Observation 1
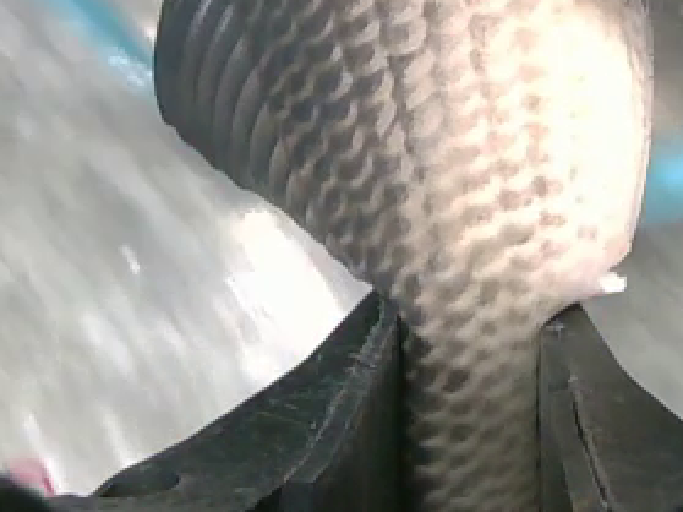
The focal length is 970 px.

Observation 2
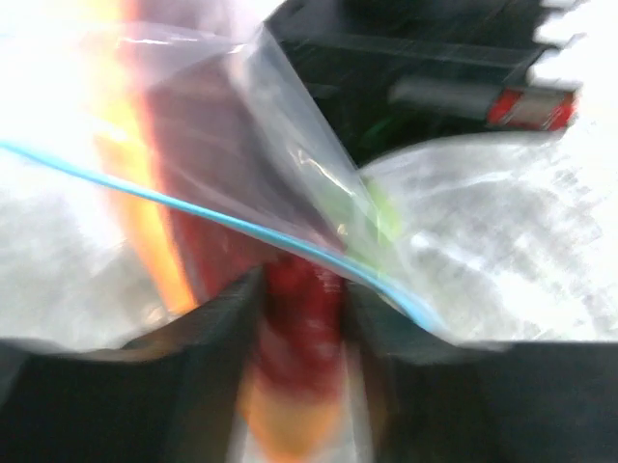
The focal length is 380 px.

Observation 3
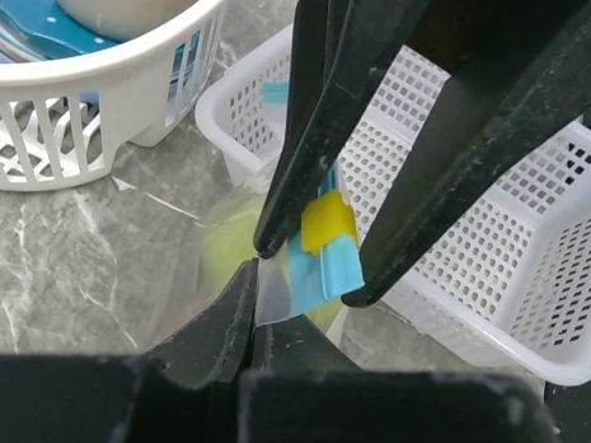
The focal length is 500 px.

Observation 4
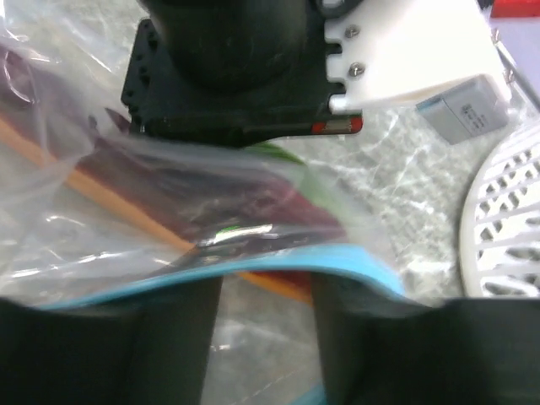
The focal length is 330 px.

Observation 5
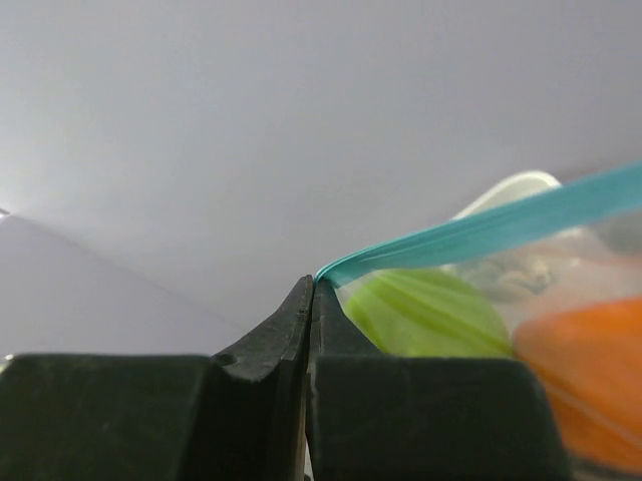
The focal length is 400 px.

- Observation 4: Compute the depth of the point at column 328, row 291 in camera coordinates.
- Approximately 95 mm.
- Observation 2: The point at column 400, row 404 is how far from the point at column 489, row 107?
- Approximately 90 mm.
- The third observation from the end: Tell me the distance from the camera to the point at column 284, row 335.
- Approximately 91 mm.
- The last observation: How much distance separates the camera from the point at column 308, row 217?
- Approximately 759 mm.
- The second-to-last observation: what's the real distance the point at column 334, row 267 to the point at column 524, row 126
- Approximately 407 mm.
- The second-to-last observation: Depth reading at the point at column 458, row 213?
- Approximately 309 mm.
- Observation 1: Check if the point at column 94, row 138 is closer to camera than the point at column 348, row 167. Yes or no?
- No.
